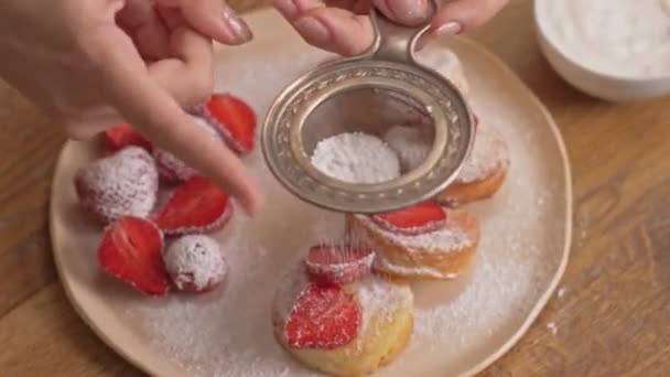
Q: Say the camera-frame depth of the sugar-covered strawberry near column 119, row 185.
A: It's roughly 0.69 m from the lens.
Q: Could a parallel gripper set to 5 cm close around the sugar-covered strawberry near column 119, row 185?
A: yes
